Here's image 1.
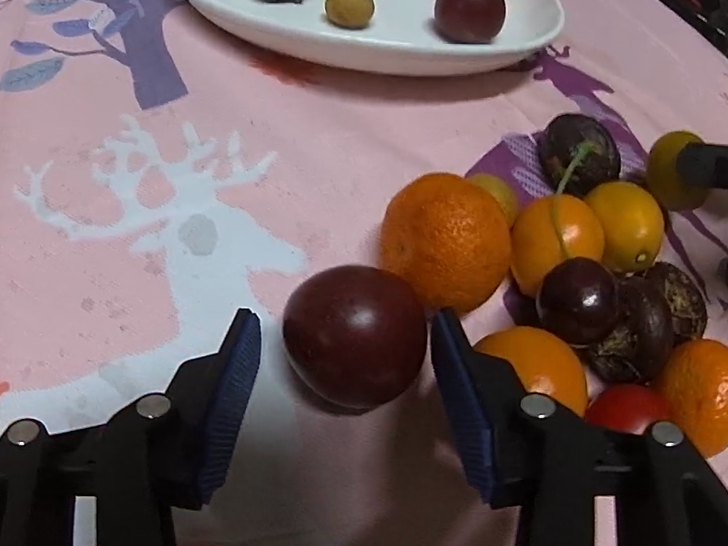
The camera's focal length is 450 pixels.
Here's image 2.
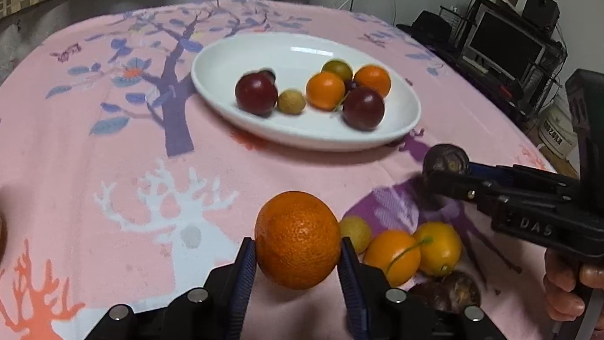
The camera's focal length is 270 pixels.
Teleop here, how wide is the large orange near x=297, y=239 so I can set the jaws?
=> I'd estimate 3.8 centimetres.
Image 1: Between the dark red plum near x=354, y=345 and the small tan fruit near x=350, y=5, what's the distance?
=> Somewhere around 18.5 centimetres.
